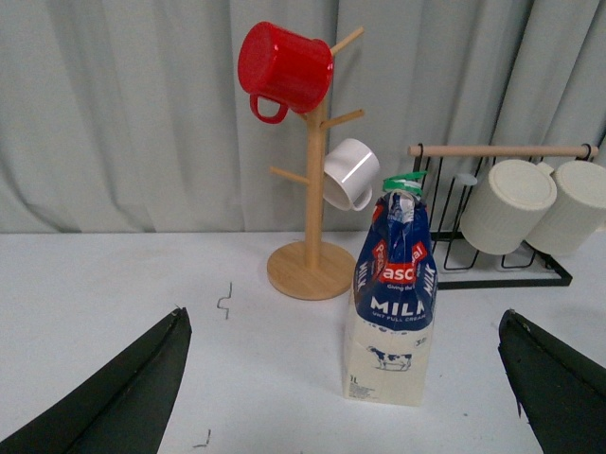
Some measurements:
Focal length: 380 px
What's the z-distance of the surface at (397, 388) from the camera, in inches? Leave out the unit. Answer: 13.4
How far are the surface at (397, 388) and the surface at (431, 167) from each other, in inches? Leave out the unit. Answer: 12.6
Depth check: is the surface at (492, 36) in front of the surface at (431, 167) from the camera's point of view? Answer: Yes
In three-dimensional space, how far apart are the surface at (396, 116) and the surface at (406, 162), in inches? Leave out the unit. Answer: 3.0
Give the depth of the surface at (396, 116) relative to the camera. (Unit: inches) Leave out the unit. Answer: 20.0
